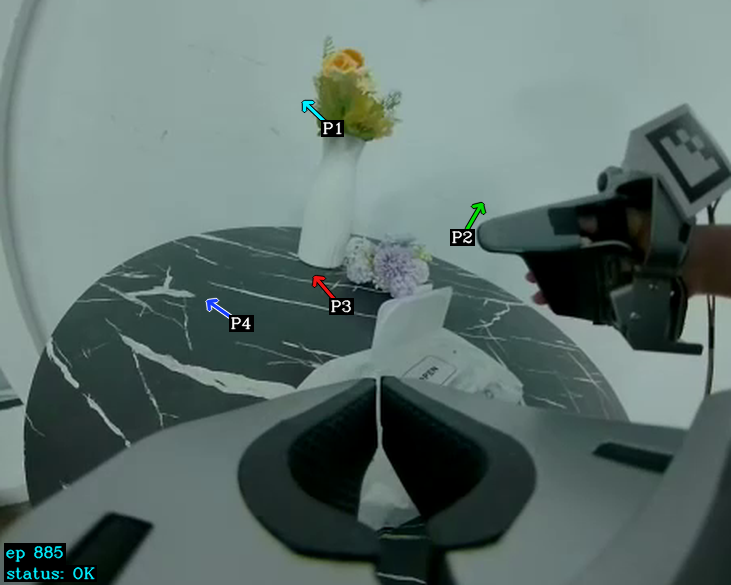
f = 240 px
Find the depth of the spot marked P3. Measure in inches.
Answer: 16.1
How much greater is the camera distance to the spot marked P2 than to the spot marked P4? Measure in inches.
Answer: 12.3
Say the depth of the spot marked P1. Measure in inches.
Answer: 19.1
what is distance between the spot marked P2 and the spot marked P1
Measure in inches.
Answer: 21.1
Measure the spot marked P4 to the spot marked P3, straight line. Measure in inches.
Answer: 7.0
